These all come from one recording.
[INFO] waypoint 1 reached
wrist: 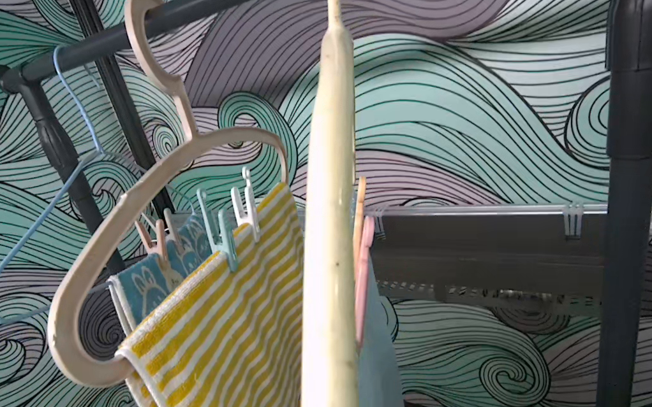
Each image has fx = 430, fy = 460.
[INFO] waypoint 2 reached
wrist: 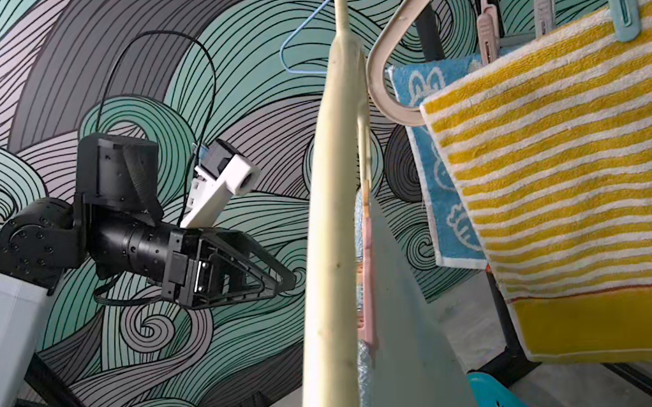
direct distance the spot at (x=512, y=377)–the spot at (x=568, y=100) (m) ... 0.54
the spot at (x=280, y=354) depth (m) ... 0.88
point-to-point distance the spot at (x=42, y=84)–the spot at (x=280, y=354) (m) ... 0.60
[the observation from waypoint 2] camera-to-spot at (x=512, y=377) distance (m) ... 0.66
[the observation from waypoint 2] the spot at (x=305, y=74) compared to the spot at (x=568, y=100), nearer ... spot at (x=568, y=100)
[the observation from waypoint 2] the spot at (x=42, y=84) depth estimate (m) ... 0.65
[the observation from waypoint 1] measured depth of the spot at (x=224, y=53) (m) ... 0.77
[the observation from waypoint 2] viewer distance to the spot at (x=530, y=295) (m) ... 0.32
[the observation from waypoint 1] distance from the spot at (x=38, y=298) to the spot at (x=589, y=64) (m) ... 0.92
